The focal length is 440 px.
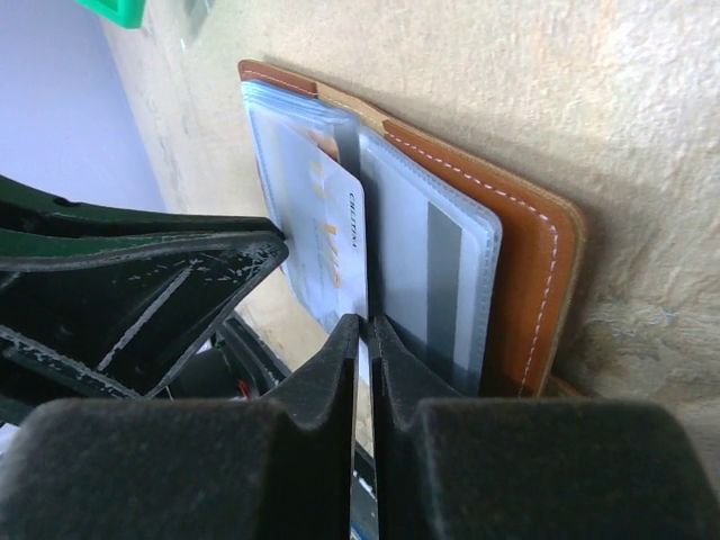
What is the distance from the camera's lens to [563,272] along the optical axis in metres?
0.077

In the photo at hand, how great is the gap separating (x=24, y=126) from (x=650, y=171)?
0.727 metres

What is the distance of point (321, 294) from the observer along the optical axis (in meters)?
0.173

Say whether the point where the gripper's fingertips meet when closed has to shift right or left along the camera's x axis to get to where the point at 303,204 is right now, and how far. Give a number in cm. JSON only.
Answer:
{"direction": "left", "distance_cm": 2.2}

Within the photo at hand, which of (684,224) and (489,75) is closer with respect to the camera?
(684,224)

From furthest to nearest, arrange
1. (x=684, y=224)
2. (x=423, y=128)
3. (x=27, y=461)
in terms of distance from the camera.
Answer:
(x=423, y=128), (x=684, y=224), (x=27, y=461)

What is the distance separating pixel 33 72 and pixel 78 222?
0.573 meters

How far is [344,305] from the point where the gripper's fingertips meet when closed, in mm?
10

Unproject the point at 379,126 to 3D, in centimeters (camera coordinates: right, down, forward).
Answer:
(0.3, -3.8, 11.1)

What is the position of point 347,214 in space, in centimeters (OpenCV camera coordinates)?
(-0.6, -1.8, 12.8)

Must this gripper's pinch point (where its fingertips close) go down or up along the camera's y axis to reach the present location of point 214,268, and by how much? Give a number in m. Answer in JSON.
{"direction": "up", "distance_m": 0.019}

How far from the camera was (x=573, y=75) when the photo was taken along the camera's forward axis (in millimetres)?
73

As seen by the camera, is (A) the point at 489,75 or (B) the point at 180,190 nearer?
(A) the point at 489,75

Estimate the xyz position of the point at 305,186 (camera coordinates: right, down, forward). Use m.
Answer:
(-0.021, -0.030, 0.149)

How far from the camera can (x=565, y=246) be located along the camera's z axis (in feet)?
0.247

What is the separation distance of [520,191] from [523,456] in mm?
56

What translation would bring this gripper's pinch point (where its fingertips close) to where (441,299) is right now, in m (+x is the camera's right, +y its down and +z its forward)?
(0.018, -0.010, -0.047)

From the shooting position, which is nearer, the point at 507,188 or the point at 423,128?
the point at 507,188

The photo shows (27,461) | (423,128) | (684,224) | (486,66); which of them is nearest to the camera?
(27,461)

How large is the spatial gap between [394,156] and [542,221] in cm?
4.0

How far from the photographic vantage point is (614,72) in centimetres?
6.7

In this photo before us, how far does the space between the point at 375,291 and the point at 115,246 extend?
9.0 cm

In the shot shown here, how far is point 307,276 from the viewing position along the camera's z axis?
0.180 m

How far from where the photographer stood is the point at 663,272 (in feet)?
0.234

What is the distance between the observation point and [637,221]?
2.84 inches

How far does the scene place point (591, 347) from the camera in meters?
0.089

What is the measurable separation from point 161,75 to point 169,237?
26.3 cm
